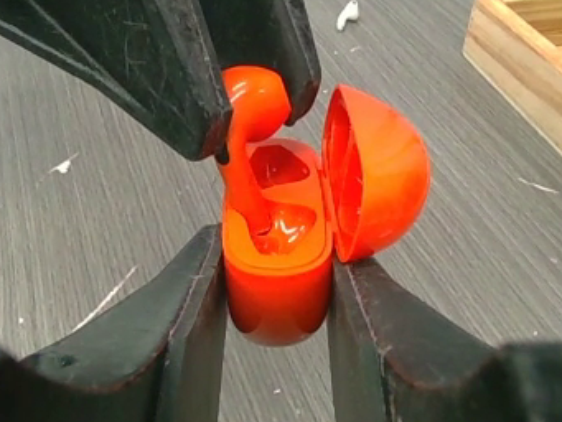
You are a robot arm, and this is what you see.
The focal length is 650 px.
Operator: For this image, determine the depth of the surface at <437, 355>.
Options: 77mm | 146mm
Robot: 77mm
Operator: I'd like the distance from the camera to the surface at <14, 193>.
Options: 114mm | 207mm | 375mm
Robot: 375mm
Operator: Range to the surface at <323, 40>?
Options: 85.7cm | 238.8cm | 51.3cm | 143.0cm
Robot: 51.3cm
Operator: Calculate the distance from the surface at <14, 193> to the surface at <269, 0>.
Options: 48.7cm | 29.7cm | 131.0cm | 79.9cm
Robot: 29.7cm
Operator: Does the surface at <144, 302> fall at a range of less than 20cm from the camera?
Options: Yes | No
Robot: Yes
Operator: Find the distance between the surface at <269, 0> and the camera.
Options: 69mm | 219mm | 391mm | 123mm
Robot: 123mm
